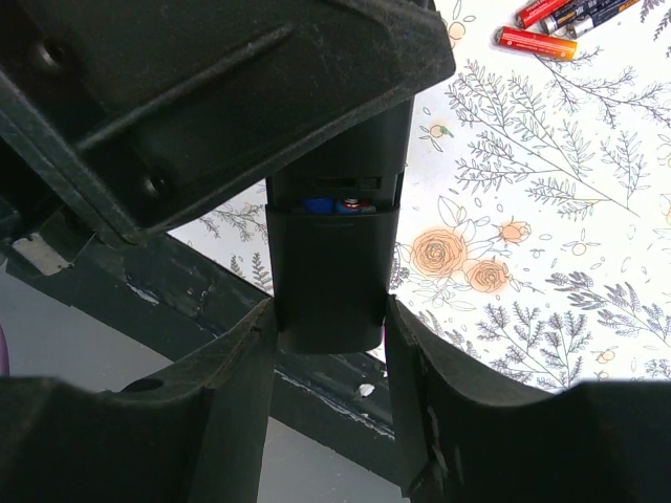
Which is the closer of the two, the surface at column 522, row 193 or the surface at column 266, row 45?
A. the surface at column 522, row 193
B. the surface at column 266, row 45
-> B
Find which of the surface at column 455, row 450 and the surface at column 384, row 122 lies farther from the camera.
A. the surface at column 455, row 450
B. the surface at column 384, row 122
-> B
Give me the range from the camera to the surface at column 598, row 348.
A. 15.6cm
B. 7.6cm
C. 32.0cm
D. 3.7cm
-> C
